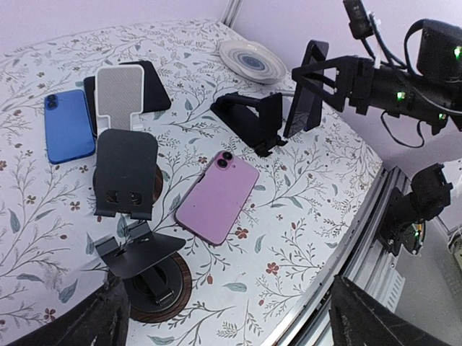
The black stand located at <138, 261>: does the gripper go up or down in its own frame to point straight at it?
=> down
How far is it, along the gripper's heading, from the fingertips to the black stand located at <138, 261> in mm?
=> 72 millimetres
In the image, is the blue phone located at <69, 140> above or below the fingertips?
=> above
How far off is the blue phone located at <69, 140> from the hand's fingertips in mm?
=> 316 millimetres
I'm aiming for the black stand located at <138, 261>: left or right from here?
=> left
